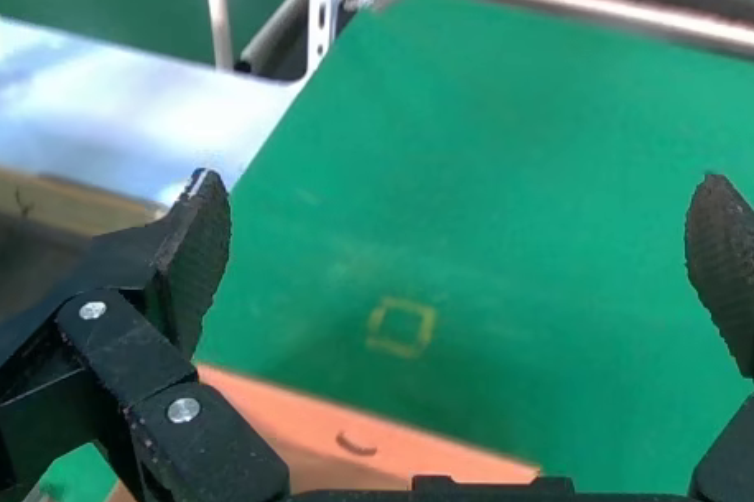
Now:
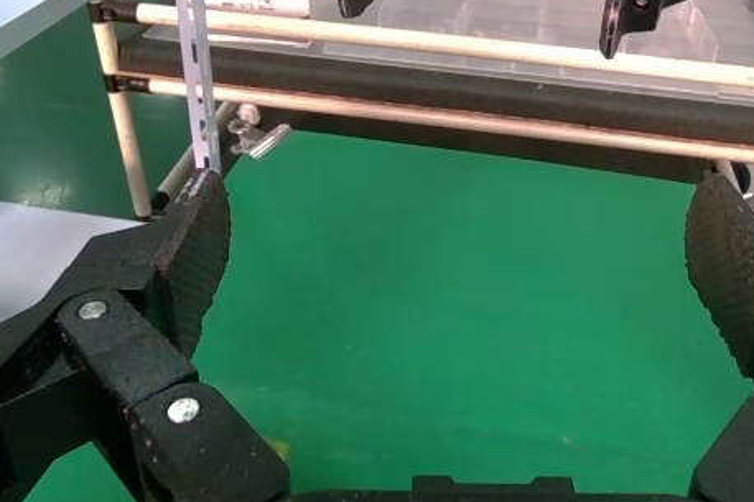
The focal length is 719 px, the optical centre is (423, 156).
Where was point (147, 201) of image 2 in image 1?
[229, 65]
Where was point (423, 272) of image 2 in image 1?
[572, 147]
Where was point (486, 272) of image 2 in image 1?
[642, 155]
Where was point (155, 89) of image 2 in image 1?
out of view
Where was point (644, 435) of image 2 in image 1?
out of view
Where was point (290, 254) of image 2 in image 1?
[422, 113]
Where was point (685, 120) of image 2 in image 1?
out of view
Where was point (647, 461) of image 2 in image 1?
out of view
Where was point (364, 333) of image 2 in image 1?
[511, 204]
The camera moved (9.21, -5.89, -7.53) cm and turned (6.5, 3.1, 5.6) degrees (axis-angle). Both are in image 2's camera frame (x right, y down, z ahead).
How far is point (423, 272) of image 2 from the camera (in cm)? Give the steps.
In image 1: (572, 147)
Lens distortion: small
With the camera's turn undone = (572, 147) rotated by (-6.5, -3.1, -5.6) degrees = (535, 216)
Parallax in x = 535 - 423 = 112 px
Pixels from centre = 535 - 423 = 112 px
Depth = (focal length * move right - pixels from centre * move ahead) / parallax = (719 * 9.21 - 112 * (-7.53)) / 112 = (6621.99 - (-843.36)) / 112 = 7465.35 / 112 = 66.7 cm
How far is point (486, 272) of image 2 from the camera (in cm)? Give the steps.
In image 1: (642, 155)
Lens distortion: small
With the camera's turn undone = (642, 155) rotated by (-6.5, -3.1, -5.6) degrees = (604, 217)
Parallax in x = 604 - 486 = 118 px
Pixels from centre = 604 - 423 = 181 px
Depth = (focal length * move right - pixels from centre * move ahead) / parallax = (719 * 9.21 - 181 * (-7.53)) / 118 = (6621.99 - (-1362.93)) / 118 = 7984.92 / 118 = 67.7 cm
